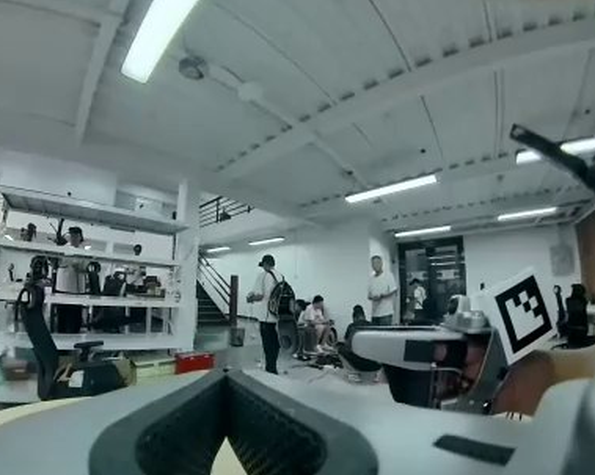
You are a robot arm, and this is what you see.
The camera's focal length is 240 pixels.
Camera distance of point <146, 206>? Answer: about 22 ft
Estimate the camera's range to point <109, 239>. Answer: about 18 ft
Where along the depth axis is point <314, 301>, counting from the camera? Answer: about 16 ft
Camera distance of point <149, 303>? Answer: about 6 ft
Please report the distance between the lens and point <29, 383>. Answer: about 3 ft
Tell me the distance from the viewpoint to point <418, 223>. Answer: about 17 ft
What's the camera depth reading for point <30, 79>? Answer: about 3 ft
